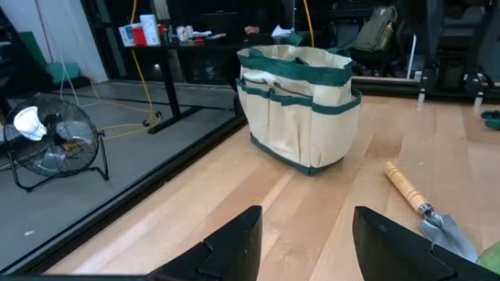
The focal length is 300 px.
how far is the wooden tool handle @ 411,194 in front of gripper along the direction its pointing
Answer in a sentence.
The approach depth from the fingertips to the wooden tool handle @ 411,194 is about 202 millimetres.

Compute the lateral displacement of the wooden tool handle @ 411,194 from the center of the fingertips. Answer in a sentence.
Lining my fingers up with the wooden tool handle @ 411,194 takes a sideways move of 136 millimetres to the right.

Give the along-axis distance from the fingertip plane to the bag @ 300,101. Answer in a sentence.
The remaining forward travel before the fingers are even with the bag @ 300,101 is 267 millimetres.

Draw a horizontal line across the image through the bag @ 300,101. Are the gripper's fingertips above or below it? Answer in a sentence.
In the image, the gripper's fingertips are below the bag @ 300,101.

